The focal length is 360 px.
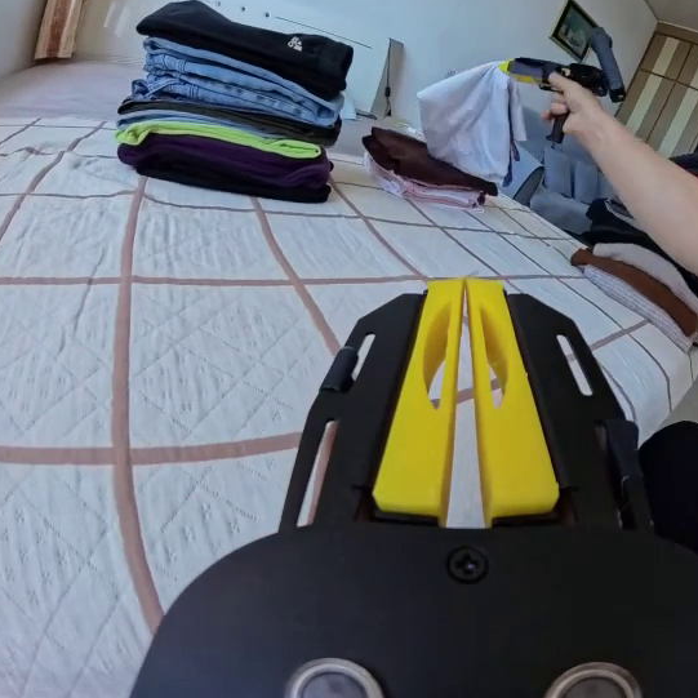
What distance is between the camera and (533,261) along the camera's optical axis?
729 mm

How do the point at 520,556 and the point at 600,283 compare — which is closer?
the point at 520,556

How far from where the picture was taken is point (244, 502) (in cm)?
23.6

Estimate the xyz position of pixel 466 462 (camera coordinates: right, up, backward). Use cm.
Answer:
(9.5, -10.0, -29.3)

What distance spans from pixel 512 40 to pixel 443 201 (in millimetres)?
2568

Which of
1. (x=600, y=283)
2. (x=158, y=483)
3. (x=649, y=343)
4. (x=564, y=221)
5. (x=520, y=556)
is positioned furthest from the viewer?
(x=564, y=221)

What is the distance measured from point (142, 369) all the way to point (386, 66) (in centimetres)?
254.4

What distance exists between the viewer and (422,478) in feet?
0.230

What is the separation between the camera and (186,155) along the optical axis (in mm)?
555

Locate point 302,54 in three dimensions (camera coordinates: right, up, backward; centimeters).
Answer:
(-10.9, 46.6, -47.3)

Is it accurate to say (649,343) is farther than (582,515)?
Yes

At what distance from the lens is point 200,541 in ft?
0.690

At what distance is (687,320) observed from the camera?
0.558 metres

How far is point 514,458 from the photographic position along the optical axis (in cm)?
6.7

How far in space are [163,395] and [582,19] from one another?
13.232 ft

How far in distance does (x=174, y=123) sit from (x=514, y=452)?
2.273 feet

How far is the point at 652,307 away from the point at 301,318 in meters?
0.771

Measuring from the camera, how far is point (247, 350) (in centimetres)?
33.3

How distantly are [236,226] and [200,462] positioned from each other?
1.206 feet

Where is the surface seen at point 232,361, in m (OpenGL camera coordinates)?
(-0.102, -0.013, -0.319)

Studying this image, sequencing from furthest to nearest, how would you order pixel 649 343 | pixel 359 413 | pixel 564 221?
pixel 564 221, pixel 649 343, pixel 359 413

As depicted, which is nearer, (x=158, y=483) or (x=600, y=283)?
(x=158, y=483)

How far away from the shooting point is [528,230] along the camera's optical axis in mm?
930
